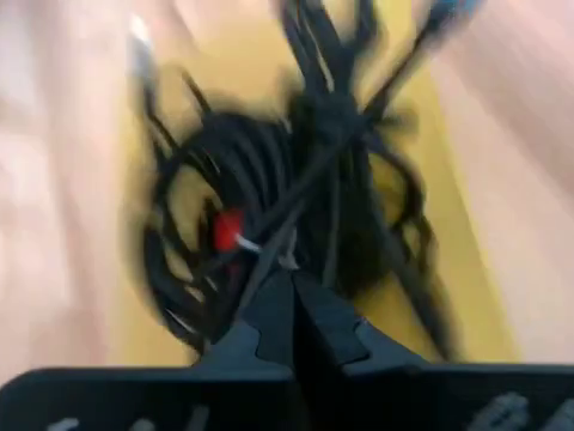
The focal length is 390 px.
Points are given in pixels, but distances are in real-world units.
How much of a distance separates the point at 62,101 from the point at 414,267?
286 mm

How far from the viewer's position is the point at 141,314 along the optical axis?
214 mm

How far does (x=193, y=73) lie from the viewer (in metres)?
0.254

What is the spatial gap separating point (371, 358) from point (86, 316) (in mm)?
217

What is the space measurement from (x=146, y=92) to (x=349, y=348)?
0.250m

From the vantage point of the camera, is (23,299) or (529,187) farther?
(23,299)

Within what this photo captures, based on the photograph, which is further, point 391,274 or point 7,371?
point 7,371

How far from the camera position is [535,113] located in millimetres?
181

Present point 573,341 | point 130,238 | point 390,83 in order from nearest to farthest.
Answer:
point 573,341, point 390,83, point 130,238

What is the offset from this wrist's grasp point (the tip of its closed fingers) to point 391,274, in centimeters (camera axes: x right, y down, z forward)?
(4.3, 0.6, 6.0)

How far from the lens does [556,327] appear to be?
156 millimetres

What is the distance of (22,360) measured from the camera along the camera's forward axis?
0.233 metres

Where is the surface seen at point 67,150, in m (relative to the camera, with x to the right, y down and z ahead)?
(-0.163, -0.048, 0.275)

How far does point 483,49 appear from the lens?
0.196 m

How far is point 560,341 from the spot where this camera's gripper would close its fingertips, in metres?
0.115

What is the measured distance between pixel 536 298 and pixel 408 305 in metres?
0.048

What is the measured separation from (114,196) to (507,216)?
0.220 metres

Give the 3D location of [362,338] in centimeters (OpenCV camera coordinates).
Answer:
(1.3, 2.1, 6.8)

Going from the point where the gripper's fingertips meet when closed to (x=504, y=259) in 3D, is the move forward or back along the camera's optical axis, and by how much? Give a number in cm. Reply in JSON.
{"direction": "forward", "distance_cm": 5.9}

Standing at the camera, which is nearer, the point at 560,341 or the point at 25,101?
the point at 560,341

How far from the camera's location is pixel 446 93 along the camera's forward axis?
7.70 inches

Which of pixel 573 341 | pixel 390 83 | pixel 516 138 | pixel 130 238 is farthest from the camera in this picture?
pixel 130 238

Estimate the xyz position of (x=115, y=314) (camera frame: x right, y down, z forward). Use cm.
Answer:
(-10.1, 5.8, 22.0)

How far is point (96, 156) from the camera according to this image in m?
0.262

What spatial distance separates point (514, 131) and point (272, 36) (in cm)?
14.6

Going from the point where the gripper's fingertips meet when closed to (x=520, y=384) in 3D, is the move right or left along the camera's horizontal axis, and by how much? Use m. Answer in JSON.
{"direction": "right", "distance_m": 0.020}

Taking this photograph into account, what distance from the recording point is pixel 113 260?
232mm
